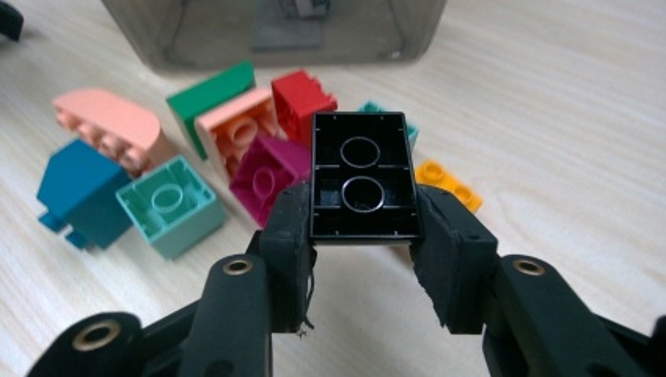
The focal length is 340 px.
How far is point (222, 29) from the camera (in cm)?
19.8
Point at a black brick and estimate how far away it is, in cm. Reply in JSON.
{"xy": [362, 173], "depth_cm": 9.7}
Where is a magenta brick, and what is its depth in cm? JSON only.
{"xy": [267, 179], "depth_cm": 15.7}
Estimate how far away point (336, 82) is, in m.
0.223
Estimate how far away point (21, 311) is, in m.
0.139
